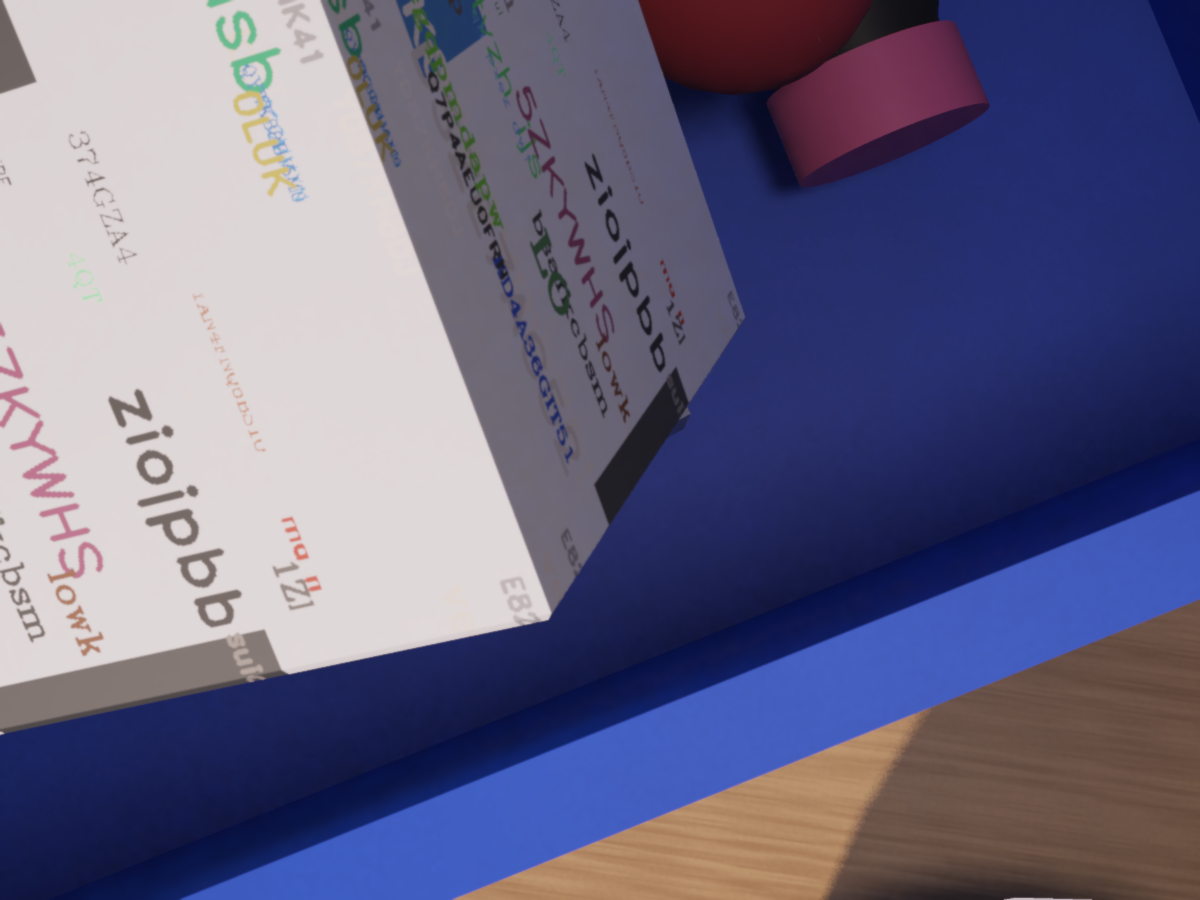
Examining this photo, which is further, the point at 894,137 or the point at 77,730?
the point at 77,730

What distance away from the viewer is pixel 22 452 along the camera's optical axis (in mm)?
200

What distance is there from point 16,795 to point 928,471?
0.494ft

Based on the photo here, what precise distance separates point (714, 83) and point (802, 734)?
128 mm

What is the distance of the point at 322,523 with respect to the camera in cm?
19.5

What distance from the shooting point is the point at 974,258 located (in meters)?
0.38

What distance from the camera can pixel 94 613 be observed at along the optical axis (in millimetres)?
204

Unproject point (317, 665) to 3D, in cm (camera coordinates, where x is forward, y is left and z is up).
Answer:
(20.1, 2.3, -1.8)

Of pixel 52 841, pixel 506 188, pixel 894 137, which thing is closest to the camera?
pixel 506 188

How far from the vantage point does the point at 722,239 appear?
38.3 centimetres

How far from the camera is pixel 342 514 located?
0.19 meters

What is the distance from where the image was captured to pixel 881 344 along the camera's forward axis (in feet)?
1.25

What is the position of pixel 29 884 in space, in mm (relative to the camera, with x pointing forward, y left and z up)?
(377, 88, -67)

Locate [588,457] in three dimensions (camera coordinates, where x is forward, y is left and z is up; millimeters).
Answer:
(207, 1, -1)

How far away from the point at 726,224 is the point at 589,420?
17.9cm

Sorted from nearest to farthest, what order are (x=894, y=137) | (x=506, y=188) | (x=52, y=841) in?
(x=506, y=188), (x=894, y=137), (x=52, y=841)

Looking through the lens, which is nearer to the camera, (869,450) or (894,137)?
(894,137)

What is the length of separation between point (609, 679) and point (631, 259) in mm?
136

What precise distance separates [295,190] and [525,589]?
3.6cm

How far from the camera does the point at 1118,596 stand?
213 mm

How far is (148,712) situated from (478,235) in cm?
20.1

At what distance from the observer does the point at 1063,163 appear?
15.11 inches
